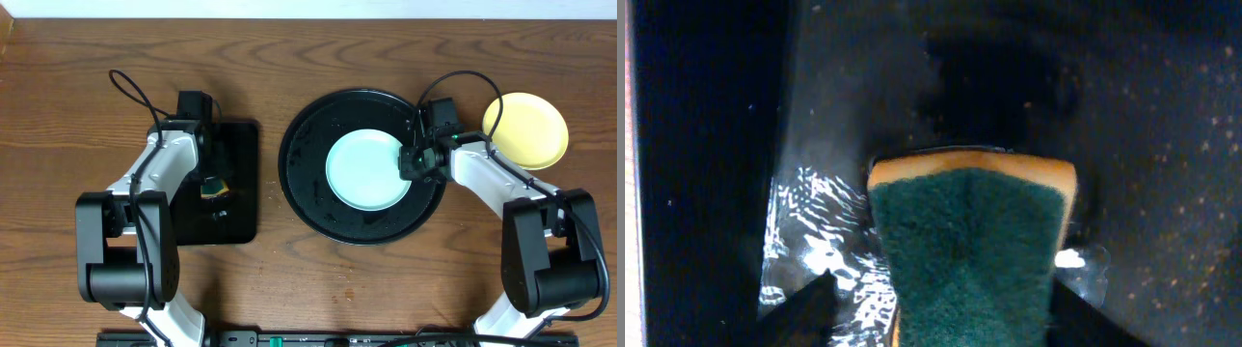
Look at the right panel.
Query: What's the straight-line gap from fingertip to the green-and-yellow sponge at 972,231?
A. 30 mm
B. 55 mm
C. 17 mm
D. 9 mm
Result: A.
